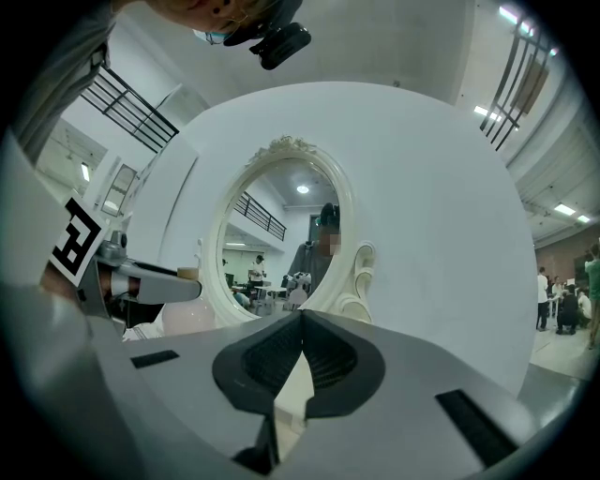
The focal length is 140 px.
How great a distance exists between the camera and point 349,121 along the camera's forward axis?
472 mm

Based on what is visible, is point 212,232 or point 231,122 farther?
point 231,122

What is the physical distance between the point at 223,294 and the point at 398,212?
22.59 inches

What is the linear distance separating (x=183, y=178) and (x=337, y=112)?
3.582ft

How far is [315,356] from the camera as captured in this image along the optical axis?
0.08 m

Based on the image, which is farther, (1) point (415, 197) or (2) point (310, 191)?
(2) point (310, 191)

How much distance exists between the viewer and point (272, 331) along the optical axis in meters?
0.07

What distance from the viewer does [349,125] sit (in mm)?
465

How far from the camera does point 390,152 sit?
0.38 metres

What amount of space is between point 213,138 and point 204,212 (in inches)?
31.51

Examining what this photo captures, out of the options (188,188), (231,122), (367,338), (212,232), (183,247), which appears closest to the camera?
(367,338)

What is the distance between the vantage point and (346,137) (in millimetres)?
445

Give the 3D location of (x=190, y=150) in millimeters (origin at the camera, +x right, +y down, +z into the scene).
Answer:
(-869, -699, 828)

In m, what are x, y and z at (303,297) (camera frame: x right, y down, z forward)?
(0.004, 0.147, 0.342)

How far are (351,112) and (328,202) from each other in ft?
1.61

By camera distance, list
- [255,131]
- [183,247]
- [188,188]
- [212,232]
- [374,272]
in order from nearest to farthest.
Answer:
[374,272] → [212,232] → [183,247] → [255,131] → [188,188]

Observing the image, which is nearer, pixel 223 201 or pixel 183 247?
pixel 223 201

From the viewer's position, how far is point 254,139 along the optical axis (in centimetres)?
63.5

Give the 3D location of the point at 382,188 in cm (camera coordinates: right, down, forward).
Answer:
(22.6, -14.1, 35.0)

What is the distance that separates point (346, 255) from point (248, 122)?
104.1cm

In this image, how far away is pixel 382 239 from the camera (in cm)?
31.4

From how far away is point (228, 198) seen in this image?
1.746 feet

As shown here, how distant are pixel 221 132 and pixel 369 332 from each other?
4.512 ft
